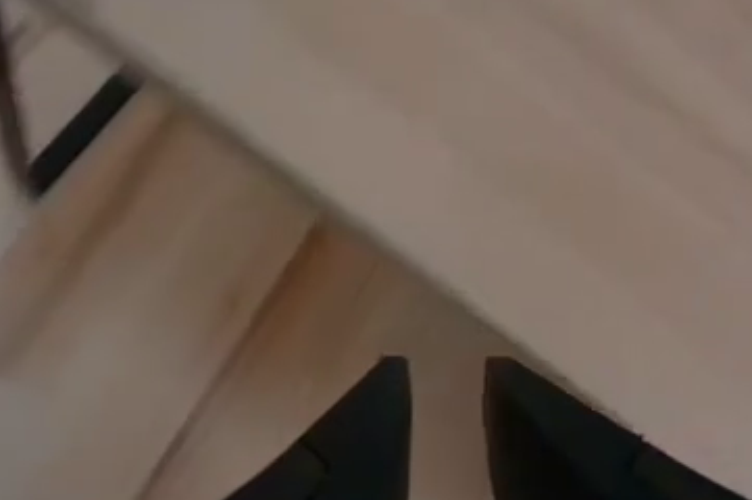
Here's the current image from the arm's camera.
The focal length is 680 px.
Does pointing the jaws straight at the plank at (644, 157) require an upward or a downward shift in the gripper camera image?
Up
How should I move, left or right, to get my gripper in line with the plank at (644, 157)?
Right
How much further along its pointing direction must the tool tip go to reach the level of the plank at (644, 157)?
0.110 m
